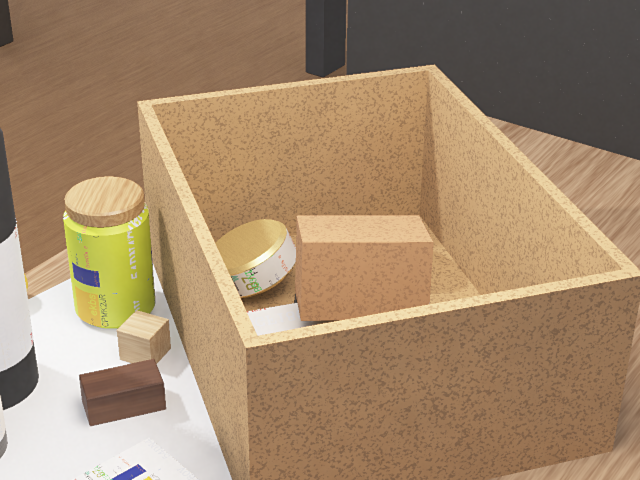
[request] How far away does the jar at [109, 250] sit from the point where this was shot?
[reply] 40.7 inches
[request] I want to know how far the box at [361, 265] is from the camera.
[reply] 37.7 inches
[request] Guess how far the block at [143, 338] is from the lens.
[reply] 40.1 inches
